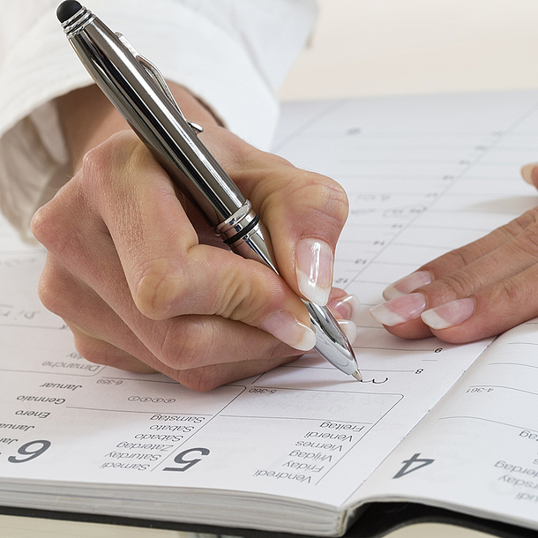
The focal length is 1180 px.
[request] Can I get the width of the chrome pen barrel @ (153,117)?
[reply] That'd be about 0.5 in.
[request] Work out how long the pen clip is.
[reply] Looks like 1.5 in.
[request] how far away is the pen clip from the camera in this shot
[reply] I'd estimate 13.7 in.
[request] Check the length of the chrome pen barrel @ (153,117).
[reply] It comes to about 2.8 in.
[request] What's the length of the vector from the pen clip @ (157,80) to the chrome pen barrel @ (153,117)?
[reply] I'd say 1.0 in.
